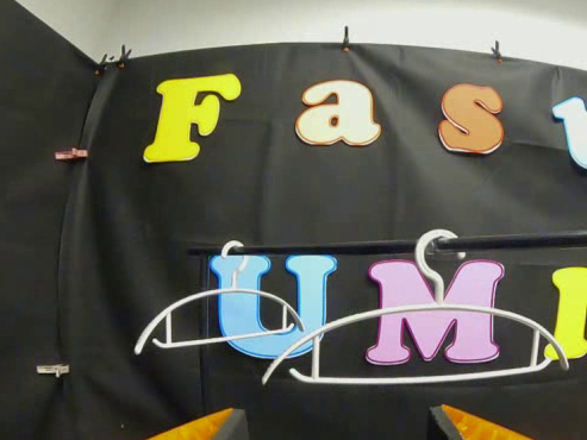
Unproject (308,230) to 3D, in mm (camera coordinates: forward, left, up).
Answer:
(996, -40, -30)

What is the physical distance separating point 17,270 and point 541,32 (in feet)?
6.295

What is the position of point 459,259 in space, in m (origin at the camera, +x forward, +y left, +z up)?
(0.891, -0.417, -0.112)

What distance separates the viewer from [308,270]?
95.6 centimetres

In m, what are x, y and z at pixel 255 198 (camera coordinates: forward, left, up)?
(1.029, 0.104, 0.068)

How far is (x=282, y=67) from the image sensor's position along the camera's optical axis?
43.19 inches

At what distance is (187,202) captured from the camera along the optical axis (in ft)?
3.426

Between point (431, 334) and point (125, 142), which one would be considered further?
point (125, 142)

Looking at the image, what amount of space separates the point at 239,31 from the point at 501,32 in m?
0.934

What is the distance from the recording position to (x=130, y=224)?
3.435 ft

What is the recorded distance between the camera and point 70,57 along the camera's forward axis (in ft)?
3.398

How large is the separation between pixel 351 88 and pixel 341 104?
69mm

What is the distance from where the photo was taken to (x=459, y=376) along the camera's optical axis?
0.828 metres

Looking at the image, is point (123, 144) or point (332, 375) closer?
point (332, 375)

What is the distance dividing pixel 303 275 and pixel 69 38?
54.93 inches

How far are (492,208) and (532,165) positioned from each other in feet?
0.670

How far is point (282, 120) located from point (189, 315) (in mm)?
671

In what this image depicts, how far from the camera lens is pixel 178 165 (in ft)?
3.495

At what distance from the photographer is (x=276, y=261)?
0.978 metres

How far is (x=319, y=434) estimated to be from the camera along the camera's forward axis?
846mm
